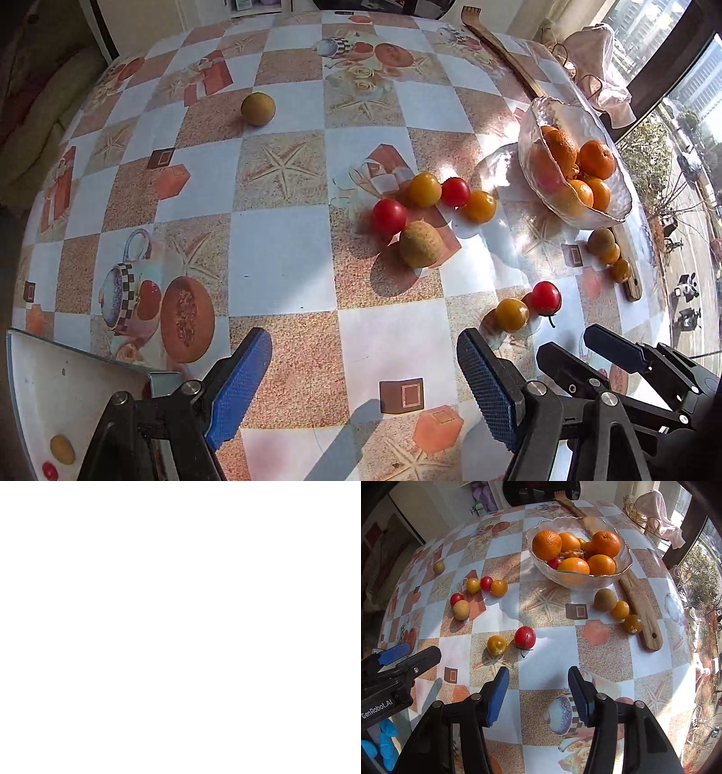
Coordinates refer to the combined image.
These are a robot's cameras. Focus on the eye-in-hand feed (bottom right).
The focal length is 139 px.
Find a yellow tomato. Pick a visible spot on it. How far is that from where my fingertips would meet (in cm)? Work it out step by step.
Where the fingertips would meet: pixel (539, 673), depth ≈ 12.9 cm
Yellow tomato: pixel (497, 645), depth ≈ 13.5 cm
Forward = object depth - fingertip depth = 13.5 - 12.9 = 0.6 cm
Right of the fingertips ≈ -4.2 cm
Down from the fingertips ≈ -2.6 cm
Total distance = sqrt(forward^2 + right^2 + down^2) = sqrt(0.6^2 + (-4.2)^2 + (-2.6)^2) = 5.0 cm
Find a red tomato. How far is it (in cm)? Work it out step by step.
Location: (525, 638)
Edges: (522, 649), (526, 626)
Apparent span = sqrt((526 - 522)^2 + (649 - 626)^2) = 23 px
Physical span ≈ 2.3 cm
Depth = focal length * physical span / apparent span = 139 * 2.3 / 23 = 13.9 cm
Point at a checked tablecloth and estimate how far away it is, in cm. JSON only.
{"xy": [546, 638], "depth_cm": 14.8}
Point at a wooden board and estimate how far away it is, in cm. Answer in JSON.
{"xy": [641, 607], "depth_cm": 13.2}
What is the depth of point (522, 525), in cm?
22.0
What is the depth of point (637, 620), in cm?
11.8
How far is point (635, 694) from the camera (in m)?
0.115
